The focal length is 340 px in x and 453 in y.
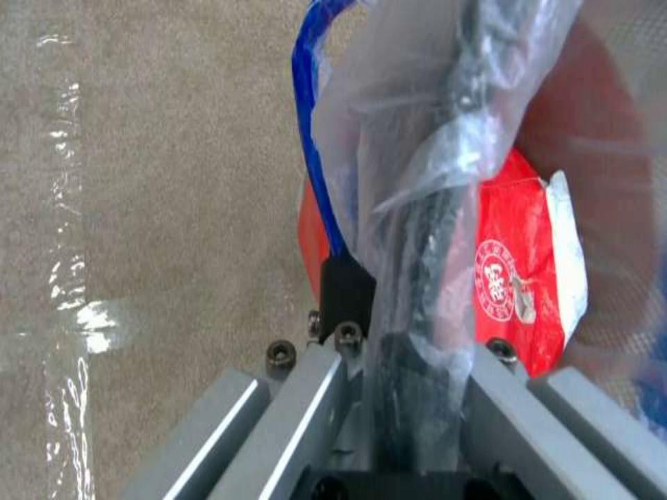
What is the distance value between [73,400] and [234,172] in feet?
0.845

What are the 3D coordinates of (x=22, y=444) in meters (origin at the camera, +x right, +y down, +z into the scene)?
(-0.318, 0.150, 0.346)

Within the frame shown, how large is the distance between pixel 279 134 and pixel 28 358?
0.334 m

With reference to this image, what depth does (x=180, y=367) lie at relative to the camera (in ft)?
1.272

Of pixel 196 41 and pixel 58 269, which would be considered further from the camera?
pixel 196 41

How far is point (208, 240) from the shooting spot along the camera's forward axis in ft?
1.348

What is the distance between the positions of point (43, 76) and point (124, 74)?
8.5 centimetres

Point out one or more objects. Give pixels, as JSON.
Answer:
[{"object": "red-and-white packet", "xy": [518, 271]}]

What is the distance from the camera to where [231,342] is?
403mm

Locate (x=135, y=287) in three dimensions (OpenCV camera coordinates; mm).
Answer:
(-227, 33, 388)

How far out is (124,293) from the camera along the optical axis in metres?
0.385

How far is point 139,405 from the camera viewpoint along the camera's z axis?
37.4 cm

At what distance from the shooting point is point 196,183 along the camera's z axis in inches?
16.38

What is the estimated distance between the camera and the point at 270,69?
45.6 cm

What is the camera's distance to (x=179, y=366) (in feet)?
1.272

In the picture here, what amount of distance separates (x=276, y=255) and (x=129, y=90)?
0.235m

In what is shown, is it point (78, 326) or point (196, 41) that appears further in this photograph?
point (196, 41)
